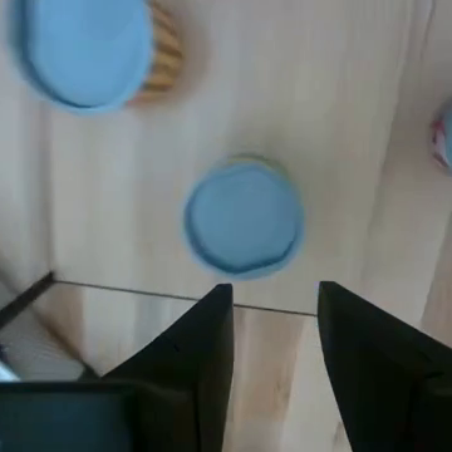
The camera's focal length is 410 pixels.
Q1. State the lateral offset of the blue-lidded can with respect to the gripper tips. Answer in millimetres. Roughly is fine. Leave out the unit. Use signs: + is right.
A1. -7

Q2. how far do the fingers have to go forward to get to the blue-lidded can
Answer in millimetres. Roughly is fine. Leave out the unit.
A2. 114

